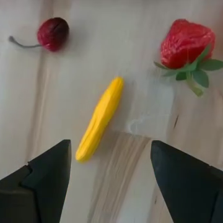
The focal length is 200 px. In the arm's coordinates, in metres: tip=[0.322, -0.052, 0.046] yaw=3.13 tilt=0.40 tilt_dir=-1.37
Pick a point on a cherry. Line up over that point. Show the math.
Cherry: at (53, 32)
Going straight down, the gripper lands at: (111, 141)
Error right in the image ~ -0.040 m
Error up in the image ~ 0.076 m
Image right, in the arm's axes = (cos(yaw), sin(yaw)) = (cos(3.13), sin(3.13)) = (-1.000, 0.012)
Image up, in the arm's axes = (-sin(yaw), cos(yaw)) = (-0.012, -1.000)
Move = error right * image right + error up * image up = -0.040 * (-1.000, 0.012) + 0.076 * (-0.012, -1.000) = (0.039, -0.076) m
Goal = tip + move = (0.322, -0.052) + (0.039, -0.076) = (0.361, -0.128) m
Distance to move = sqrt(0.039**2 + (-0.076)**2) = 0.085 m
Lined up before the move (within 0.02 m)? 0.085 >= 0.02, so no
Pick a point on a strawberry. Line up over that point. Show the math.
Strawberry: at (185, 47)
Going straight down, the gripper lands at: (111, 141)
Error right in the image ~ 0.043 m
Error up in the image ~ 0.059 m
Image right, in the arm's axes = (cos(yaw), sin(yaw)) = (cos(3.13), sin(3.13)) = (-1.000, 0.012)
Image up, in the arm's axes = (-sin(yaw), cos(yaw)) = (-0.012, -1.000)
Move = error right * image right + error up * image up = 0.043 * (-1.000, 0.012) + 0.059 * (-0.012, -1.000) = (-0.044, -0.058) m
Goal = tip + move = (0.322, -0.052) + (-0.044, -0.058) = (0.278, -0.110) m
Distance to move = sqrt((-0.044)**2 + (-0.058)**2) = 0.073 m
Lined up before the move (within 0.02 m)? 0.073 >= 0.02, so no
